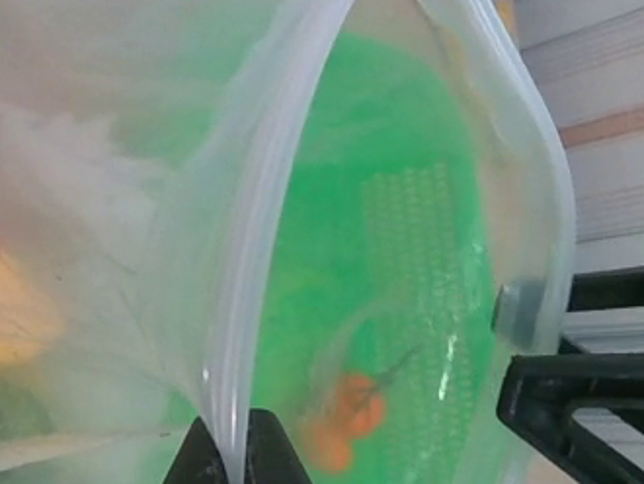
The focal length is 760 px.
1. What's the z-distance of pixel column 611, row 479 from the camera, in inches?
6.6
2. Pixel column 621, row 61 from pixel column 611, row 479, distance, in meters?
0.783
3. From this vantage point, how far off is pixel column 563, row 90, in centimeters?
90.5
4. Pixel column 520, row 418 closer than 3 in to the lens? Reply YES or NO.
NO
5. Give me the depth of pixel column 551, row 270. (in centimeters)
20.7
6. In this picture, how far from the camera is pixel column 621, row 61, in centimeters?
86.2
